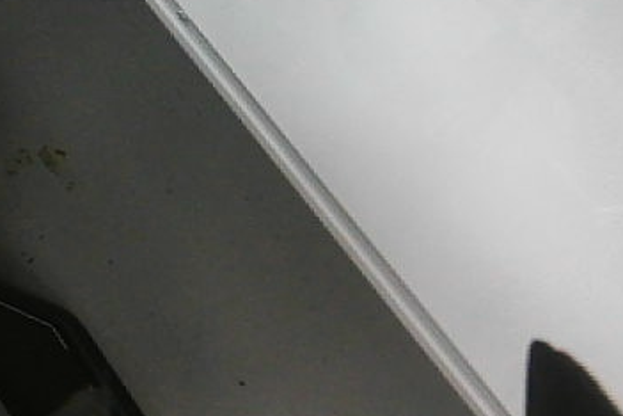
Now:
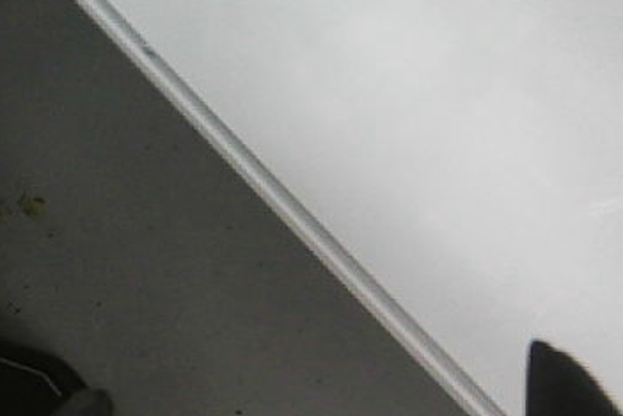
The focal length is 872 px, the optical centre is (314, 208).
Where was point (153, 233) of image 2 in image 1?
[170, 197]
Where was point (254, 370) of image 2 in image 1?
[260, 342]
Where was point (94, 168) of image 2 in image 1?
[117, 126]
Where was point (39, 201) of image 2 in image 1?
[60, 155]
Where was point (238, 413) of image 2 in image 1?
[240, 383]
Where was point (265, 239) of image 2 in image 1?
[281, 212]
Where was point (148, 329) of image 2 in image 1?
[157, 292]
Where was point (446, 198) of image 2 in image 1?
[470, 190]
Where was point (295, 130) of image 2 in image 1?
[322, 108]
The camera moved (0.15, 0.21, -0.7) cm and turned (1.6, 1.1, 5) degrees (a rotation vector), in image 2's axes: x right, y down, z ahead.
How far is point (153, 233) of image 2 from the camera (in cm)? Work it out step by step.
Same point in image 1: (170, 197)
Lens distortion: small
Corrected for the turn = (170, 197) rotated by (-1.6, -1.1, -5) degrees = (153, 235)
Disparity in y = 235 - 233 = 2 px, too small to triangulate
Depth by eye: about 116.9 cm
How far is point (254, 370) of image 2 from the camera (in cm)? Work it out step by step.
Same point in image 1: (260, 342)
Lens distortion: small
Corrected for the turn = (260, 342) rotated by (-1.6, -1.1, -5) degrees = (256, 372)
Disparity in x = 256 - 254 = 2 px, too small to triangulate
Depth by eye: about 111.5 cm
